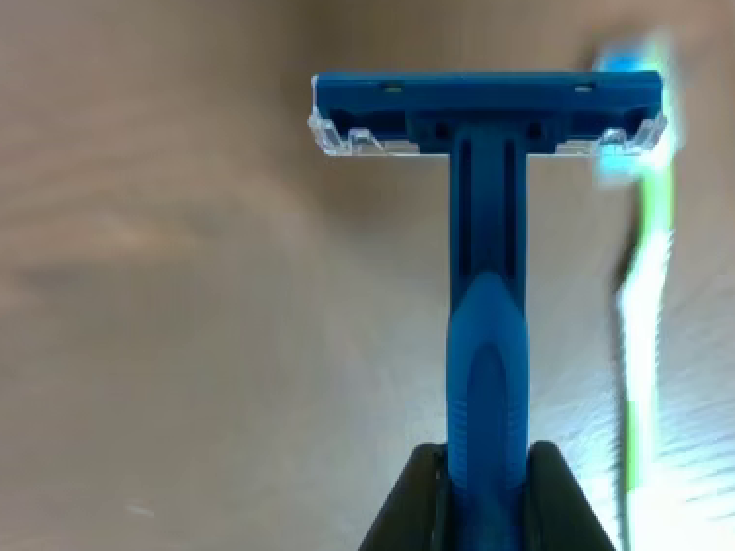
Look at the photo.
Q1. In the actual world, point (346, 395) is how far from the toothbrush near (644, 294)?
[1] 5.0 cm
[2] 10.6 cm
[3] 22.6 cm
[4] 48.2 cm
A1. [2]

Q2. So how far away from us is the toothbrush near (644, 294) in this picture?
[1] 19.5 cm
[2] 28.8 cm
A2. [1]

Q3. Tell me which of point (65, 350) and point (569, 323) is more distant from the lens.
[1] point (65, 350)
[2] point (569, 323)
A3. [1]

Q4. What distance is point (558, 18) from the camera at?
[1] 19.8 cm
[2] 9.8 cm
A4. [1]

Q5. Range to point (204, 24)?
[1] 21.9 cm
[2] 14.9 cm
A5. [1]

